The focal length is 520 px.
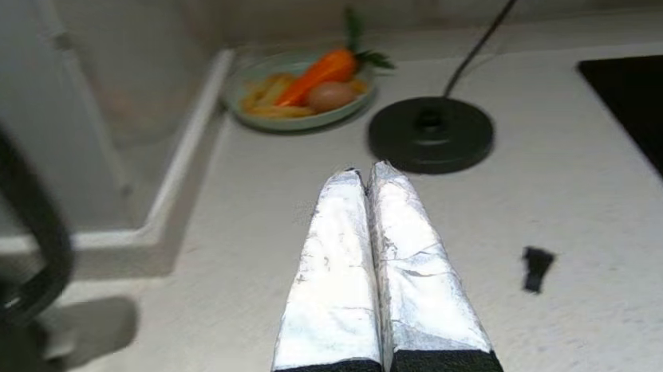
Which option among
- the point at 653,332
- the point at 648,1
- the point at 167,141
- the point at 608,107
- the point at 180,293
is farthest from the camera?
the point at 648,1

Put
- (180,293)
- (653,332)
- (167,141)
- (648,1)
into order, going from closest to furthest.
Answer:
(653,332)
(180,293)
(167,141)
(648,1)

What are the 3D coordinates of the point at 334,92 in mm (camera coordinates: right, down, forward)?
(3, -112, 632)

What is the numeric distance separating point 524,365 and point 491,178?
218 mm

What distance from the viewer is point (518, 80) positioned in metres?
0.682

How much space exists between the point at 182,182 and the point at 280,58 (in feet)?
1.048

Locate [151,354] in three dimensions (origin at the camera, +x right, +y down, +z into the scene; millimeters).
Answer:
(-140, 131, 392)

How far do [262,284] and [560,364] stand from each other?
0.780 feet

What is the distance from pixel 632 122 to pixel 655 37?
231 millimetres

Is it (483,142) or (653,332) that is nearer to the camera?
(653,332)

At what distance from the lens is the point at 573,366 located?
0.354 m

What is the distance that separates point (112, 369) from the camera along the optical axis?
0.385m

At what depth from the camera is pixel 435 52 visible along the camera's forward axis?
2.471 feet

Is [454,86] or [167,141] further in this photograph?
[454,86]

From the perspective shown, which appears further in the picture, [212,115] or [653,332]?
[212,115]

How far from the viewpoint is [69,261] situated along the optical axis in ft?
1.069

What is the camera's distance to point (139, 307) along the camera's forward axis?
0.433m

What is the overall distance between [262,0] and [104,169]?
0.419 meters

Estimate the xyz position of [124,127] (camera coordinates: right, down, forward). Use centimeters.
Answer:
(-16.9, -4.8, 42.2)

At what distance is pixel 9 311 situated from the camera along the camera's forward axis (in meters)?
0.332

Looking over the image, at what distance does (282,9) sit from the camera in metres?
0.742

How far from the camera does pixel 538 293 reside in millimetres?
407

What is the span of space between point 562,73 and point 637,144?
0.175m
